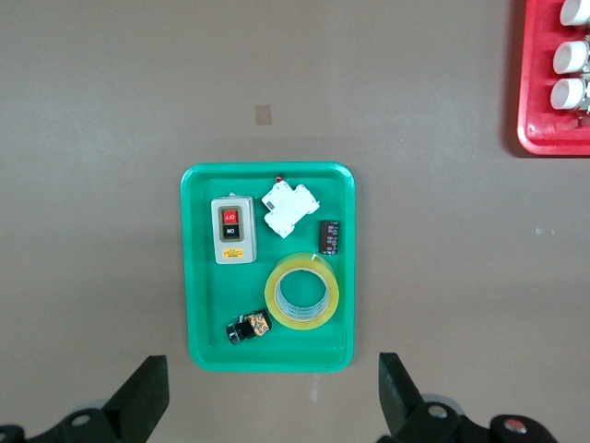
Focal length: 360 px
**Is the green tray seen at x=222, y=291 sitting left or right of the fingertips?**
left

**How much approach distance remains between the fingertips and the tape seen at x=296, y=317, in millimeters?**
372 millimeters

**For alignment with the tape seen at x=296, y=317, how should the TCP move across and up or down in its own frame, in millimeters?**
right: 7 millimeters and down: 111 millimeters

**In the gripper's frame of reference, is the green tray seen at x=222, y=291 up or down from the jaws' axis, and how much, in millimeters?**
down: 83 millimeters

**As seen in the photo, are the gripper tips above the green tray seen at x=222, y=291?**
no

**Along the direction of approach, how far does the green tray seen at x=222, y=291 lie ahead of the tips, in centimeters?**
42.0 centimeters

